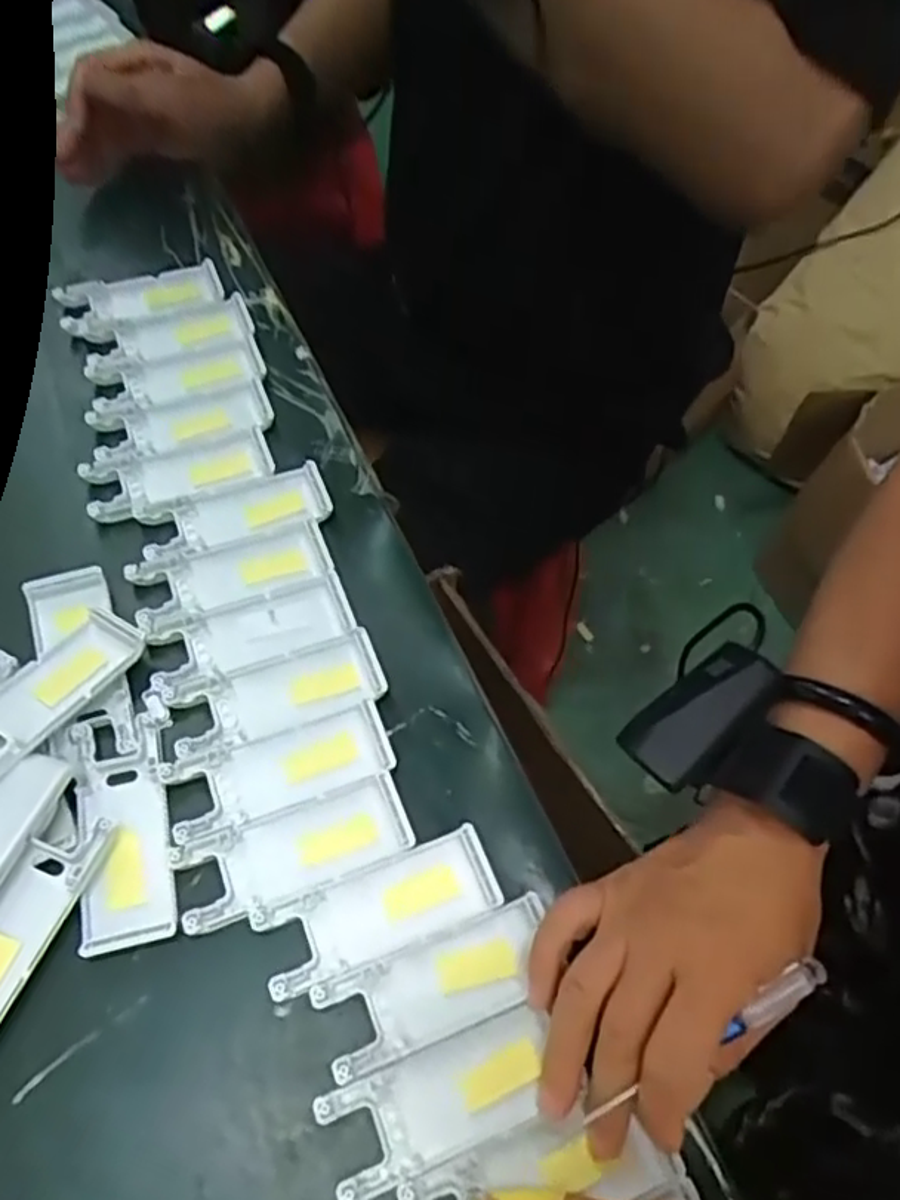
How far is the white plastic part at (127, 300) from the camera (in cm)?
56.6
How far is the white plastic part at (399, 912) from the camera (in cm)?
38.0
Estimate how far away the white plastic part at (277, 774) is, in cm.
40.5
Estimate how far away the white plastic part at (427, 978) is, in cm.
36.1
